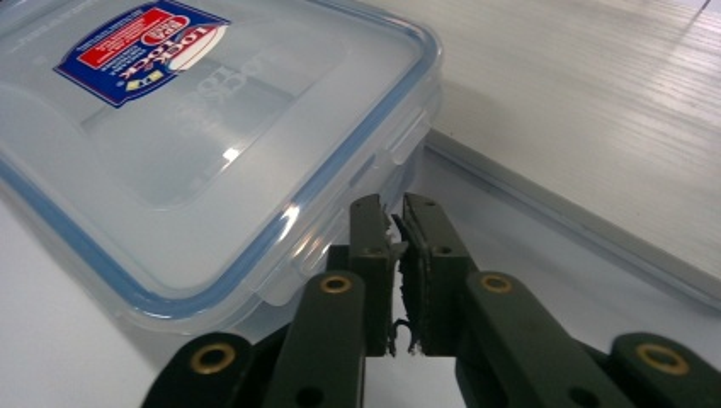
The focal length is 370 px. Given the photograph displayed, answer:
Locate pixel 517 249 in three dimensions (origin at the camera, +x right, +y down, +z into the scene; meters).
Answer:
(0.065, 0.019, 0.152)

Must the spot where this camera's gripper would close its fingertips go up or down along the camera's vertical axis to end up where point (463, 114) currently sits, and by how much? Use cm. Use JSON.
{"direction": "up", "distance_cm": 4.8}

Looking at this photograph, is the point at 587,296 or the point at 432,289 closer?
the point at 432,289

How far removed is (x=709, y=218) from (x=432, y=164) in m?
0.10

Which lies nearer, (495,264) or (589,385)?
(589,385)

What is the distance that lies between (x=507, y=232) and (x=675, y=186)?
6.4cm

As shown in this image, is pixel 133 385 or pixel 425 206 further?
pixel 133 385

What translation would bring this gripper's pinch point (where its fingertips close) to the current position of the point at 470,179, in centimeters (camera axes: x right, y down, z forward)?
(4.2, -1.8, 5.9)

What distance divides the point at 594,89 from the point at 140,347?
9.06 inches

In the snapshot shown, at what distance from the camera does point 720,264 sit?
12.4 cm

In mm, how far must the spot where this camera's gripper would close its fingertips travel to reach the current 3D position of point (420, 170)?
72

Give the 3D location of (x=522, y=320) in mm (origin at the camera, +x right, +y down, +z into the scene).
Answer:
(27, 19, 60)

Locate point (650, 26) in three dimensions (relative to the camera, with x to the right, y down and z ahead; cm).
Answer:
(15.4, -9.4, 19.4)

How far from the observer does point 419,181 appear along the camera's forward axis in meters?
0.17

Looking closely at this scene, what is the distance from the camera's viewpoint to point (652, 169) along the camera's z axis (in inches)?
5.79

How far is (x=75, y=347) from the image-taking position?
0.491ft

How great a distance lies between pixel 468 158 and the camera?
0.17 m

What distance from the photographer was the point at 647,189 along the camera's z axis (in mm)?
142

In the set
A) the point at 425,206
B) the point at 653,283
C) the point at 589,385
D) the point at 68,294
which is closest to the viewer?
the point at 589,385

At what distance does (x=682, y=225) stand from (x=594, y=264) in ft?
0.10

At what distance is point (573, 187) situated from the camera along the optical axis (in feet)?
0.48

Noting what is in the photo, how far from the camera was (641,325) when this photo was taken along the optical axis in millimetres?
132

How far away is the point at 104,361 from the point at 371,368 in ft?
0.35

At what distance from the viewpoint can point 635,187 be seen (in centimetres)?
14.4

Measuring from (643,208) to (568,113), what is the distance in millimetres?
53

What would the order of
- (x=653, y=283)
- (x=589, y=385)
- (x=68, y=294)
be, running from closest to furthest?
(x=589, y=385) < (x=653, y=283) < (x=68, y=294)

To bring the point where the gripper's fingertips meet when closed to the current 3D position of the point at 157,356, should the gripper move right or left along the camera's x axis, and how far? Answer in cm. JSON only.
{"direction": "left", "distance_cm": 8.9}
